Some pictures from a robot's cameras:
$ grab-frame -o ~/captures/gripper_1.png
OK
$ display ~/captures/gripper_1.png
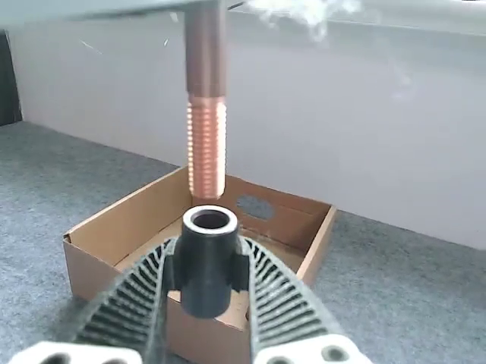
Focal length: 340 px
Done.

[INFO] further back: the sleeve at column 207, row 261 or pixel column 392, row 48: pixel column 392, row 48
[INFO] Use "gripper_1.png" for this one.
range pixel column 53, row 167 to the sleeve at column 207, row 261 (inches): 21.1
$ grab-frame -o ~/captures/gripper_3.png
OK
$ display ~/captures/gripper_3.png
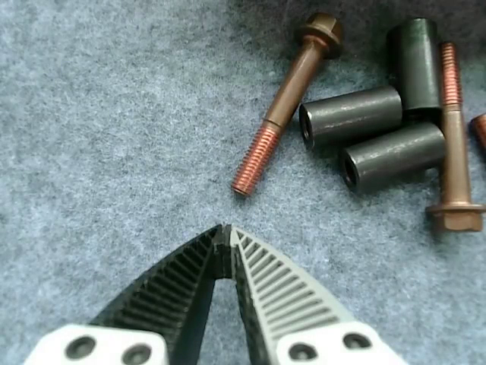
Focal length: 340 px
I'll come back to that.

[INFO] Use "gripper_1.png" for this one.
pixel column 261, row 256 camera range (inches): 4.4
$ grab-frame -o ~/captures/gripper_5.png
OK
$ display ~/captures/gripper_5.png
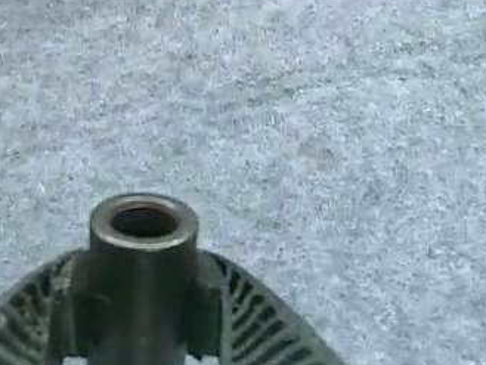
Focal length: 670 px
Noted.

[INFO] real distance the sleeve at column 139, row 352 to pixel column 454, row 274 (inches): 4.3
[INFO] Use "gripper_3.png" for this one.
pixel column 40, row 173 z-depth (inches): 4.9
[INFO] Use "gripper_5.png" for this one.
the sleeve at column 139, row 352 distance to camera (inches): 4.5
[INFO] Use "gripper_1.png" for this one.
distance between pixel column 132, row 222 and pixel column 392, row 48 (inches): 13.2
